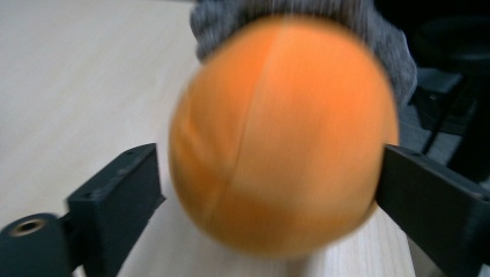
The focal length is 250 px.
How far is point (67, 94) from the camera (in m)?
0.255
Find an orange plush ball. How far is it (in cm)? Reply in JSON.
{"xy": [284, 124], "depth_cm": 7.6}
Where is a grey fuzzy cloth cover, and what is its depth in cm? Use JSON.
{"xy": [220, 16], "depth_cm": 14.4}
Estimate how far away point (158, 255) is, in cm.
15.7
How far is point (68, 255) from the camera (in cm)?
5.5
